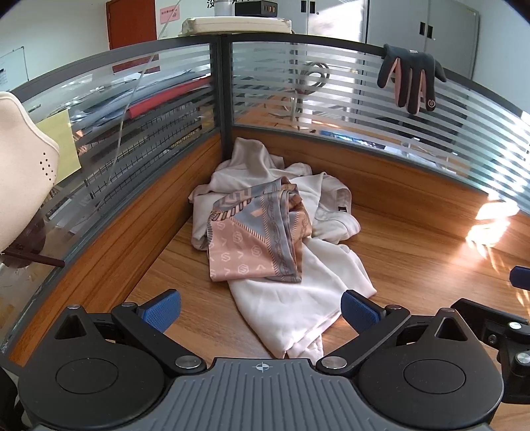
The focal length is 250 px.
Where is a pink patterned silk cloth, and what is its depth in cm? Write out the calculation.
Position in the image: (256, 229)
Edge pixels: (206, 228), (311, 230)
Size in pixels = sqrt((311 - 206)^2 + (230 - 228)^2) = 105 px
Physical size: about 17.7 cm
Depth = focal length * physical size / size in pixels = 250 * 17.7 / 105 = 42.1 cm
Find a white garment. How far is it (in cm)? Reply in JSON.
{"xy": [290, 316], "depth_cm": 32.7}
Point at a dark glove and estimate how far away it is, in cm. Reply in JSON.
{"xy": [416, 69], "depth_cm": 29.1}
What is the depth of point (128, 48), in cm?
22.7
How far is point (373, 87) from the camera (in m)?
0.376
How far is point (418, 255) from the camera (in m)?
0.442
